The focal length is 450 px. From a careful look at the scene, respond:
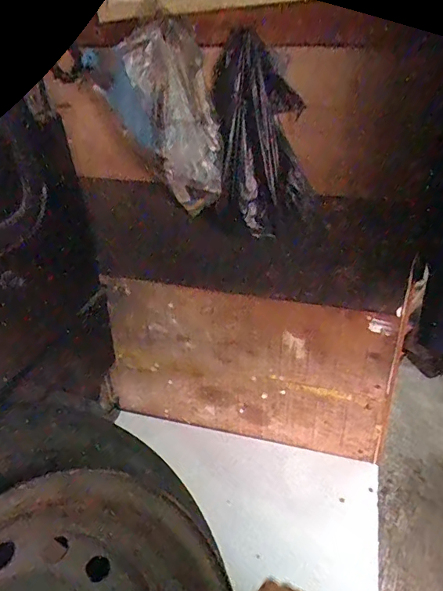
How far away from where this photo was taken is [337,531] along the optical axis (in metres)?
0.796

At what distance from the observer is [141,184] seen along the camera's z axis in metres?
0.702

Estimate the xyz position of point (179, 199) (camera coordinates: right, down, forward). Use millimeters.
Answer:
(-63, -145, 681)

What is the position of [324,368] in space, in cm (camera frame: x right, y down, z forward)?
(17.9, 12.8, 78.8)

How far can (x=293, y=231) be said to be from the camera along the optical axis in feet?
2.143

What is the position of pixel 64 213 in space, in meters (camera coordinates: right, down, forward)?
(-0.279, -0.145, 0.803)

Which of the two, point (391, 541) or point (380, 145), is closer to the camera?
point (380, 145)

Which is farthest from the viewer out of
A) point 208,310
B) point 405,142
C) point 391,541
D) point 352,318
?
point 391,541

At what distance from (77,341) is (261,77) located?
2.025 ft

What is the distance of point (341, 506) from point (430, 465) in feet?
3.114

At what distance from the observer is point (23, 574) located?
48.2 centimetres

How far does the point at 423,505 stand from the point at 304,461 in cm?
86.9

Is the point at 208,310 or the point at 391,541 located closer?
the point at 208,310

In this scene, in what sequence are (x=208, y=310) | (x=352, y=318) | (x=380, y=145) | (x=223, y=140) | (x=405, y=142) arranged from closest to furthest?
(x=405, y=142) → (x=380, y=145) → (x=223, y=140) → (x=352, y=318) → (x=208, y=310)

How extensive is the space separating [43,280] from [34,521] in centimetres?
49.2

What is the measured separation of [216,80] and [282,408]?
1.918 feet

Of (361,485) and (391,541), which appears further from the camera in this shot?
(391,541)

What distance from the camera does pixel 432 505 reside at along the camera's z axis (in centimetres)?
149.1

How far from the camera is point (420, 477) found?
1552 mm

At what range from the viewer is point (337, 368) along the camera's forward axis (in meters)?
0.777

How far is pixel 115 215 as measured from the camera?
2.492 feet

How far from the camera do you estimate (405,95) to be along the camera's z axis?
359 millimetres

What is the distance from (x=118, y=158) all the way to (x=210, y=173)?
17.3 cm
